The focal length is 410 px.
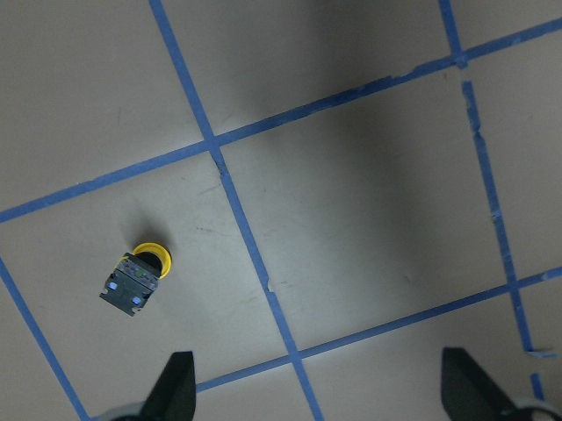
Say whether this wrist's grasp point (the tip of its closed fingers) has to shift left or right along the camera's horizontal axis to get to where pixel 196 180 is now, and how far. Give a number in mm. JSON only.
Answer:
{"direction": "left", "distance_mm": 95}

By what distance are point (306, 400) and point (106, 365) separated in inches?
8.56

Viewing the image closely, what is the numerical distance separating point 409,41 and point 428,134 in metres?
0.086

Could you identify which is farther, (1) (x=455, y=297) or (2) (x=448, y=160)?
(1) (x=455, y=297)

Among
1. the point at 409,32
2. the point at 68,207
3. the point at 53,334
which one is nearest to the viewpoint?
the point at 409,32

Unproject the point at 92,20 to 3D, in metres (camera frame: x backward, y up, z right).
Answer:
(-0.352, 0.166, -0.165)

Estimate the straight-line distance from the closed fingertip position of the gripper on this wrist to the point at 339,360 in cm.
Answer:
29.9

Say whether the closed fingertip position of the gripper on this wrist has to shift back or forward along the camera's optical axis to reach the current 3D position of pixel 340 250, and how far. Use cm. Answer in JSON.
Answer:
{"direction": "forward", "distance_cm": 24.8}

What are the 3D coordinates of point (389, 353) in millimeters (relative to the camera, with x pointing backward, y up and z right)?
(-437, -151, 114)

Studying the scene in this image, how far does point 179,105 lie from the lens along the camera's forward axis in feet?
1.216

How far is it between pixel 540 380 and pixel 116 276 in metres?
0.459

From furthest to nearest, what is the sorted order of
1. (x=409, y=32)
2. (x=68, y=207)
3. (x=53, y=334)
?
1. (x=53, y=334)
2. (x=68, y=207)
3. (x=409, y=32)

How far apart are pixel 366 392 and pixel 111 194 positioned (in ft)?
1.112

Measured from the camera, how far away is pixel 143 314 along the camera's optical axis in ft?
1.368

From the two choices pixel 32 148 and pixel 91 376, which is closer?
pixel 32 148

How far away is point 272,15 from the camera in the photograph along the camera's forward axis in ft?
1.168

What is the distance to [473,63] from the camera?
37.1cm

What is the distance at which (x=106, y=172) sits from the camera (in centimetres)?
38.2

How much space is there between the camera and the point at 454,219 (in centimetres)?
40.5

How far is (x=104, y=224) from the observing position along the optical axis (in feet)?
1.291

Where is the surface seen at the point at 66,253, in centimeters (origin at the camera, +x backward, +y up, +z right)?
(-39.9, -4.0, -21.3)

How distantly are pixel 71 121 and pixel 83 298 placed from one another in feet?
0.574

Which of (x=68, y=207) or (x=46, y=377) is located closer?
(x=68, y=207)

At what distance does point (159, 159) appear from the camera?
1.250ft

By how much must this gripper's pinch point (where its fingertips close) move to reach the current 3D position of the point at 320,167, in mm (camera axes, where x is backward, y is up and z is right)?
(-228, 100, 23)

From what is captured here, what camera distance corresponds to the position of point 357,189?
1.294ft

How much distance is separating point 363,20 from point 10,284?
422mm
